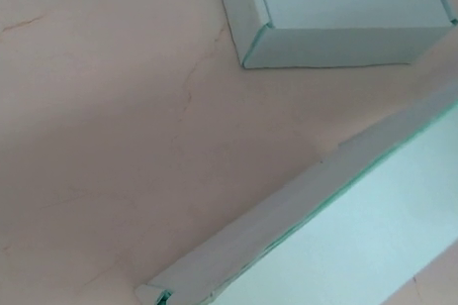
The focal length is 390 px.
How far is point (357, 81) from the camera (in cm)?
29.0
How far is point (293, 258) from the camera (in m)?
0.116
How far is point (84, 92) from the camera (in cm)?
23.9
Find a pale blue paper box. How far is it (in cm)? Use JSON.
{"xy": [294, 14], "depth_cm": 23.9}
